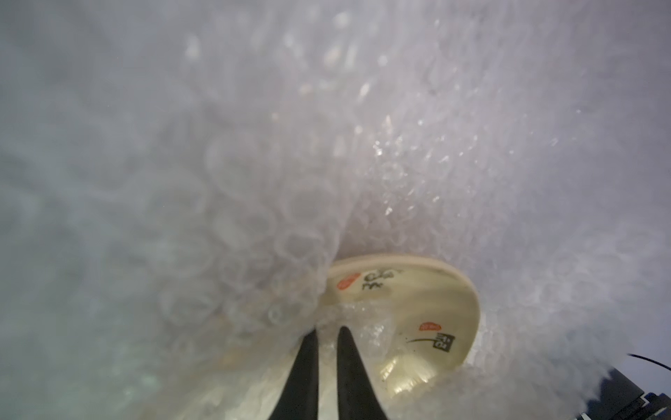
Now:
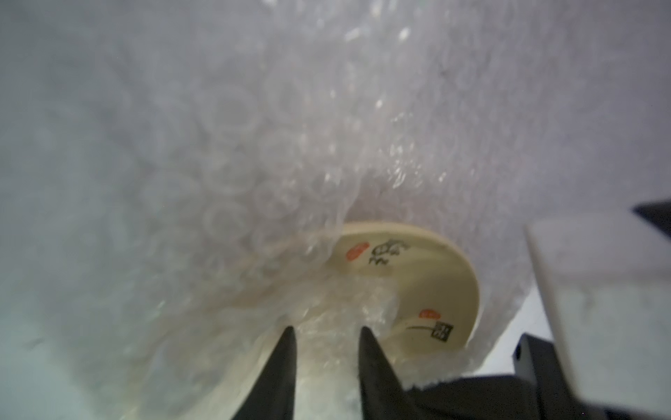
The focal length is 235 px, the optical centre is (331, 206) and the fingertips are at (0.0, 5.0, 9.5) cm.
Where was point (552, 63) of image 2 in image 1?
[557, 64]
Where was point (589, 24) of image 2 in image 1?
[593, 21]
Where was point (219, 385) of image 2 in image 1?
out of view
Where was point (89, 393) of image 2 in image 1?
out of view
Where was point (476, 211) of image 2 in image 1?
[473, 224]
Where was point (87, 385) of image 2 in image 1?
out of view
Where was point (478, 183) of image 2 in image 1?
[475, 197]
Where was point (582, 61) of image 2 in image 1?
[586, 59]
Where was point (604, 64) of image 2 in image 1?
[608, 62]
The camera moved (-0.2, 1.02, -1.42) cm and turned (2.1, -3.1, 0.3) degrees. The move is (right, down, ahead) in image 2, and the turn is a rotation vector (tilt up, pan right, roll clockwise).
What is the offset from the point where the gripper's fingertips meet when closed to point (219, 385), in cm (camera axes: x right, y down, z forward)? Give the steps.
Same point in image 1: out of view, so can't triangulate
Estimated depth: about 9.4 cm
Right of the camera: about -4.5 cm
Down from the camera: about 6.7 cm
Offset = (right, down, depth) - fingertips = (-4.5, 6.7, 9.4) - (0.0, 5.0, 9.5) = (-4.5, 1.7, -0.1) cm
Would closing now pinch that exact spot? maybe
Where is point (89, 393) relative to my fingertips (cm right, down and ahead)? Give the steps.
Same point in image 1: out of view, so can't triangulate
Estimated depth: about 8.8 cm
Right of the camera: about -9.1 cm
Down from the camera: about 6.6 cm
Offset = (right, down, depth) - fingertips = (-9.1, 6.6, 8.8) - (0.0, 5.0, 9.5) = (-9.1, 1.6, -0.7) cm
Would closing now pinch that exact spot? no
